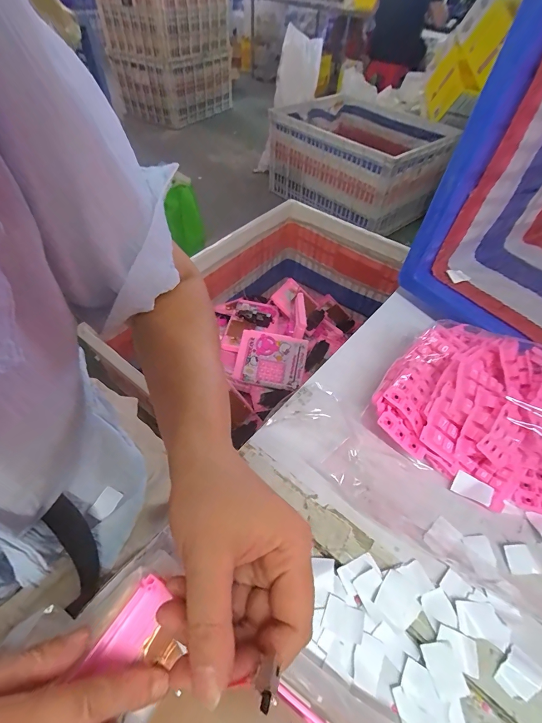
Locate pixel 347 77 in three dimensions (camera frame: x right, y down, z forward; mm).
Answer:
(511, -1885, 2245)

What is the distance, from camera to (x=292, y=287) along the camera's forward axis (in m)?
1.08

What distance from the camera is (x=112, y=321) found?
28.0 centimetres

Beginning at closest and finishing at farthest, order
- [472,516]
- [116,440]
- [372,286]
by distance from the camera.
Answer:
[472,516], [116,440], [372,286]

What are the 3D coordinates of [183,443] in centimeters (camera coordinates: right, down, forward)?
(-5.3, 5.0, 20.6)

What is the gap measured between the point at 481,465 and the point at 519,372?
93 mm

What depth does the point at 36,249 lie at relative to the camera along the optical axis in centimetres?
19.6

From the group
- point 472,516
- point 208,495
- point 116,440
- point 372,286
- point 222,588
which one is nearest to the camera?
point 222,588

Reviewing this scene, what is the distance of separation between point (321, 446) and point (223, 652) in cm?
18.8

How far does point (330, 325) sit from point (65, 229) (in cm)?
90.4

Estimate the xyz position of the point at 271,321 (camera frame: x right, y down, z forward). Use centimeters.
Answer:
(0.2, -11.3, 95.4)

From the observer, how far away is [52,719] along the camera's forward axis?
150 millimetres

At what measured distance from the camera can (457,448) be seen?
289 millimetres

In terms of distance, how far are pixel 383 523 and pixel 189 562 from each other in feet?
0.59

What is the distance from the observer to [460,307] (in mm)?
409

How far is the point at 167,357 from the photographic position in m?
0.29

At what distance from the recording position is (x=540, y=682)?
0.22 meters

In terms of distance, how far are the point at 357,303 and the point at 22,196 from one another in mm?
1142

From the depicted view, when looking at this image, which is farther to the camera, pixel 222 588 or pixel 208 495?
pixel 208 495

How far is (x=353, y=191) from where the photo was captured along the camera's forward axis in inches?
67.01

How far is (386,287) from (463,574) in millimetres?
981

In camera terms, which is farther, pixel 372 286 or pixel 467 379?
pixel 372 286

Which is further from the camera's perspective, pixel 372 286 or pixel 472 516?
pixel 372 286
